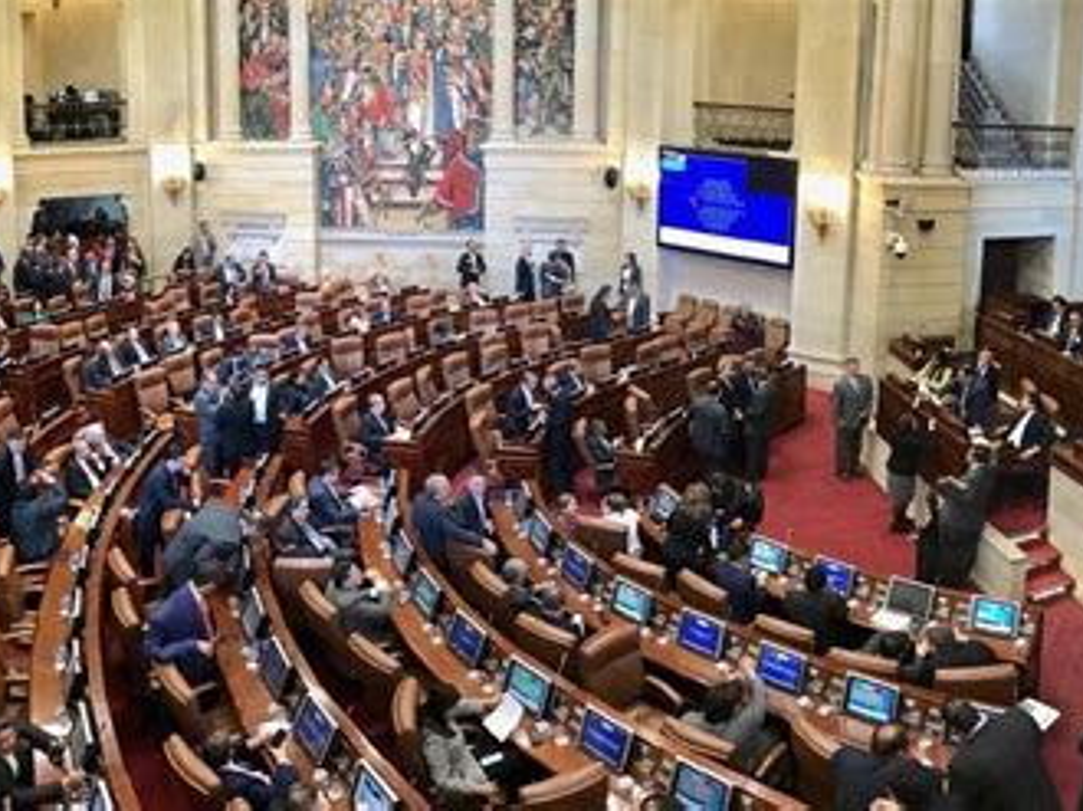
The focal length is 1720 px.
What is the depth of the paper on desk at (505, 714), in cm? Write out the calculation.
Endpoints: (517, 700), (491, 735)
Physical size ≈ 24.0 cm
Size in pixels = √((517 − 491)² + (735 − 700)²) = 44 px
Distance from the camera = focal length × physical size ÷ size in pixels = 1720 × 24.0 ÷ 44 = 938.2 cm
